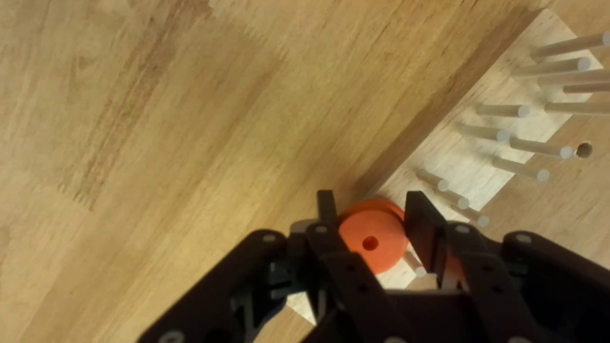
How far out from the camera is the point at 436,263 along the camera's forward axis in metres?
0.133

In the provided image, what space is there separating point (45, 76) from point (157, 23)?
65mm

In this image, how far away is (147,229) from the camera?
201 millimetres

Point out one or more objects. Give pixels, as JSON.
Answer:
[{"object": "orange ring", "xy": [362, 229]}]

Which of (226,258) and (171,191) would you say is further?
(171,191)

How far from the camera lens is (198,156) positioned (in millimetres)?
195

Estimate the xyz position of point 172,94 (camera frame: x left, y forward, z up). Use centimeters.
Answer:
(7.2, 18.8, 4.3)

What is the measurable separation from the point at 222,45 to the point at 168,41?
2.8cm

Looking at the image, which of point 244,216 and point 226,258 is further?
point 244,216

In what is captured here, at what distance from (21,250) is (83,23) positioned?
132mm

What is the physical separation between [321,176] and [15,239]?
0.177m

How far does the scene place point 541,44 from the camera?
18.8 cm

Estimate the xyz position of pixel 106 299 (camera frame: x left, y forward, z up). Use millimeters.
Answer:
(118, 208, -75)

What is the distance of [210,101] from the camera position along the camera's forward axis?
19.0 centimetres

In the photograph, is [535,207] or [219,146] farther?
[535,207]

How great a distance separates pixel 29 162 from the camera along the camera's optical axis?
191 mm

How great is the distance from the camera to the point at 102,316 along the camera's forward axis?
0.209 m

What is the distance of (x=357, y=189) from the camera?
206 millimetres
